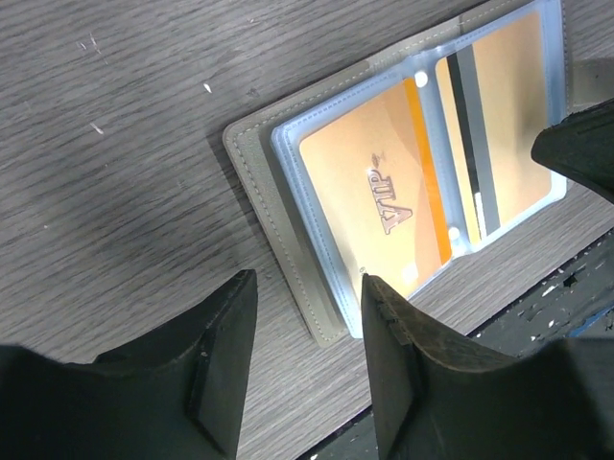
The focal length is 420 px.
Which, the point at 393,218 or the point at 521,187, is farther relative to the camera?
the point at 521,187

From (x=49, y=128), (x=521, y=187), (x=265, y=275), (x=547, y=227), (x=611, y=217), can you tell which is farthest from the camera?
(x=611, y=217)

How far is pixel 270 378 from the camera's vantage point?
181 millimetres

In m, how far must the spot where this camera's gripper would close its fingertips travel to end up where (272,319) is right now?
0.031

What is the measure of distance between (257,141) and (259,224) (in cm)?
3.1

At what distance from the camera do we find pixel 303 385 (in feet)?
0.626

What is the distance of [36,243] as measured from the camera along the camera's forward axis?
0.125m

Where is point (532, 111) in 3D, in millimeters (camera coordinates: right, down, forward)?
(99, -52, 179)

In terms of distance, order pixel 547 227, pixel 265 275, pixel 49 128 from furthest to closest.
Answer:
pixel 547 227 > pixel 265 275 > pixel 49 128

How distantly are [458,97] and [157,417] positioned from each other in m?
0.151

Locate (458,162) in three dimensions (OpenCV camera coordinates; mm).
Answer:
(63, -28, 171)

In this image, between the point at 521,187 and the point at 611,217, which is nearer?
the point at 521,187

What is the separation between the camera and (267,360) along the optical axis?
17.7 centimetres

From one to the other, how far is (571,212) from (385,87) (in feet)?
0.519

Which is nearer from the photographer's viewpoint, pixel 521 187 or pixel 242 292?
pixel 242 292

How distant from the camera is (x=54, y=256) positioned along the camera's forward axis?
0.421 feet

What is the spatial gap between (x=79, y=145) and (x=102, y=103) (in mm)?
14

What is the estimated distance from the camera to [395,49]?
0.499 feet

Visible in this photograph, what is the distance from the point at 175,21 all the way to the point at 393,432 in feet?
0.409

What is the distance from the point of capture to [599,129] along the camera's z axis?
0.149m

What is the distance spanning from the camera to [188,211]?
0.464 ft

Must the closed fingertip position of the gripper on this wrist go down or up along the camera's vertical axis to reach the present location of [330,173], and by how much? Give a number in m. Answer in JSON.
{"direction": "up", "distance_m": 0.039}

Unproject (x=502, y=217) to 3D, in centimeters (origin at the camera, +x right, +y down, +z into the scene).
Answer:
(9.2, -0.6, 19.3)

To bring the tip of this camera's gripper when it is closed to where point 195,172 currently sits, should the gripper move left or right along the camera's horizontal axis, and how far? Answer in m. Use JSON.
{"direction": "left", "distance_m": 0.037}

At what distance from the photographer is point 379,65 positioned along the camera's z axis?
151 millimetres

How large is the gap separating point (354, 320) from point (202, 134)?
9.9 centimetres

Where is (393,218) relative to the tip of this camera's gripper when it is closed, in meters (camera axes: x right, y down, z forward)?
(0.035, -0.024, 0.016)
